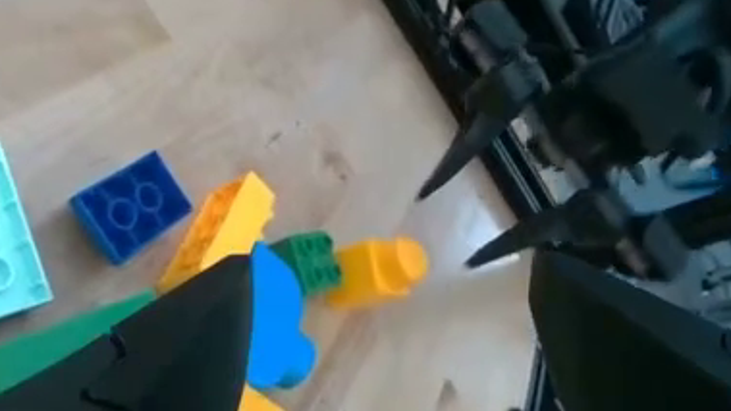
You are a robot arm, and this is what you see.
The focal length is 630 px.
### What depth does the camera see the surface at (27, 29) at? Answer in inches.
10.4 inches

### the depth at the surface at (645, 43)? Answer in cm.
29.9 centimetres

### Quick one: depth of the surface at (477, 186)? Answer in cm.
59.8 centimetres

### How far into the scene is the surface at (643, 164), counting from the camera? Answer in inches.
13.7 inches

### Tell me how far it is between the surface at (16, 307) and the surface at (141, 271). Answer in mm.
66 millimetres

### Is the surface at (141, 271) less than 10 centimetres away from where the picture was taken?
No

